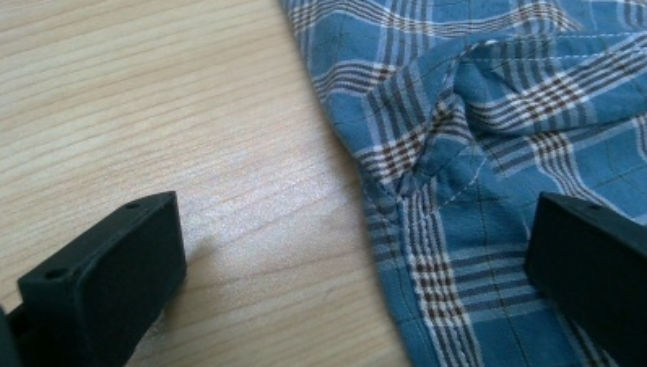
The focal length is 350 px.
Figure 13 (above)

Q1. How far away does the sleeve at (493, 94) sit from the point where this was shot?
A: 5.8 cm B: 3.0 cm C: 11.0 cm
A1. C: 11.0 cm

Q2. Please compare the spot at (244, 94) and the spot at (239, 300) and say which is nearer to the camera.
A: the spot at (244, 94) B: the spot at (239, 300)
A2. B: the spot at (239, 300)

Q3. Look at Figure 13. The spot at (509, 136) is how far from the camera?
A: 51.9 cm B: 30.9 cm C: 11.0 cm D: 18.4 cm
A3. C: 11.0 cm

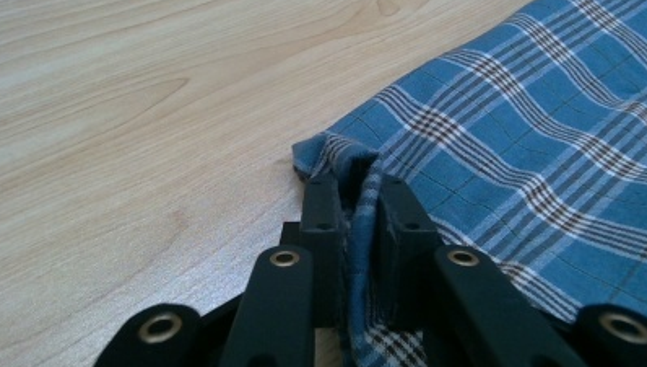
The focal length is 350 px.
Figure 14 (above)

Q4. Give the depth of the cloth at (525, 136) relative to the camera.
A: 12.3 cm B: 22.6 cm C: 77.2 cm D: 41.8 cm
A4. A: 12.3 cm

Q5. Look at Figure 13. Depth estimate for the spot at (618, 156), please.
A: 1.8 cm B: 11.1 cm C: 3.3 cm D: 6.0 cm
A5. B: 11.1 cm

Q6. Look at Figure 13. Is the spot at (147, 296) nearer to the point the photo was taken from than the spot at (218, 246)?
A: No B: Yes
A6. B: Yes

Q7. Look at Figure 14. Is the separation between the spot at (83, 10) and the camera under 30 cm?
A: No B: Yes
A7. B: Yes

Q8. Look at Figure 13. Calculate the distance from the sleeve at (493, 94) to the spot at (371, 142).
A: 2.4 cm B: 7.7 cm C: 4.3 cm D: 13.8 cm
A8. C: 4.3 cm

